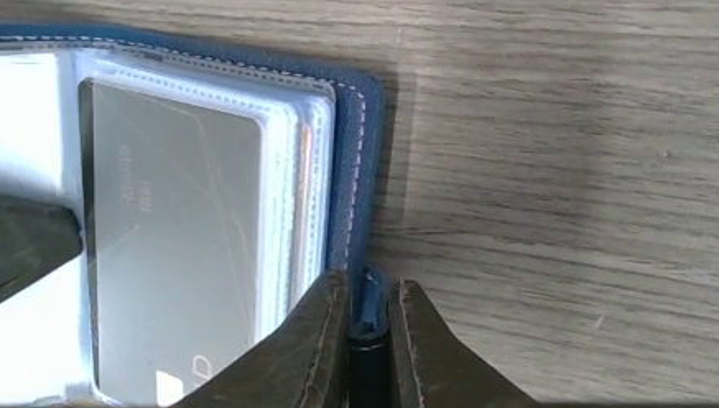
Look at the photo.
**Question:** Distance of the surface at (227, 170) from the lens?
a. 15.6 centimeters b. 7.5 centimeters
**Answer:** a.

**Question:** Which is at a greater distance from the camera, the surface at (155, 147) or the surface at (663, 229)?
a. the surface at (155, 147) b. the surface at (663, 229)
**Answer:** a.

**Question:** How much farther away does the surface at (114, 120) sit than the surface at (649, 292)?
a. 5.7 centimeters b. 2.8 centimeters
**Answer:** b.

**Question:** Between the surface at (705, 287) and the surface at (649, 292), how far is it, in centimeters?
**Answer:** 1.0 centimeters.

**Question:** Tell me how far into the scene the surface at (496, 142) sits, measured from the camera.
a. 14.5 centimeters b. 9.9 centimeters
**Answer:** a.

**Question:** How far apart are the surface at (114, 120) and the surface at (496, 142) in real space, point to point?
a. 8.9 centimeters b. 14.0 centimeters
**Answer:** a.

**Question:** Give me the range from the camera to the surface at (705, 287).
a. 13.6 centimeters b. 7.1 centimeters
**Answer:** a.

